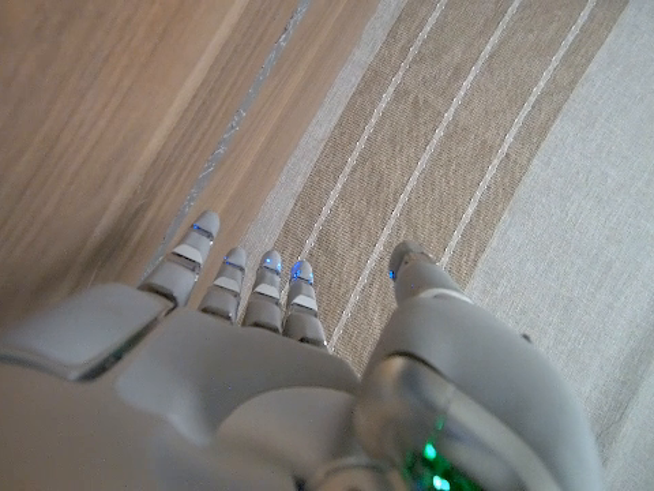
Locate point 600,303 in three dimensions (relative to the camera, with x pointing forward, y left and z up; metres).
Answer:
(0.550, -0.458, -0.092)

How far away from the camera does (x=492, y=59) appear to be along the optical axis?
1.842 ft

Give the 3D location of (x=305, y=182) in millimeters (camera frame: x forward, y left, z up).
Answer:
(520, 39, 99)

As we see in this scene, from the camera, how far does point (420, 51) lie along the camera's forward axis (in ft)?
1.812

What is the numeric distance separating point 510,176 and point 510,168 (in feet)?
0.043

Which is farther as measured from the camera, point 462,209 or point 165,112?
point 462,209

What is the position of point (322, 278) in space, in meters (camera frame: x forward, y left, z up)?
(0.512, 0.010, -0.053)

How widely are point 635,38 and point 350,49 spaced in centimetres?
49.7

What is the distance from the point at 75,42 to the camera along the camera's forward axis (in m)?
0.103

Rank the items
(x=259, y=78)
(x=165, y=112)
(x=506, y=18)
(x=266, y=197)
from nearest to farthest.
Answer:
1. (x=165, y=112)
2. (x=259, y=78)
3. (x=266, y=197)
4. (x=506, y=18)

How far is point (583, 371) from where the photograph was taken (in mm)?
540

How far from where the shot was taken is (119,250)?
0.188m

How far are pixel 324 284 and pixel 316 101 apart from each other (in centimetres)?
27.3

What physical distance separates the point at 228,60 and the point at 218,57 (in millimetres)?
13

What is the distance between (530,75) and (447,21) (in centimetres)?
16.8

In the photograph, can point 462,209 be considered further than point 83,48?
Yes

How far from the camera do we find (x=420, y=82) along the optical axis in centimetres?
54.8

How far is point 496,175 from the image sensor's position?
21.58 inches

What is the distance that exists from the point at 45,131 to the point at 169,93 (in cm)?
6.9

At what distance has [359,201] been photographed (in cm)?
52.6

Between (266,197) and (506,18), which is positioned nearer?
(266,197)

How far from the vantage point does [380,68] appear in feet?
1.786

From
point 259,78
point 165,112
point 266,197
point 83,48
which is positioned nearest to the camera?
point 83,48
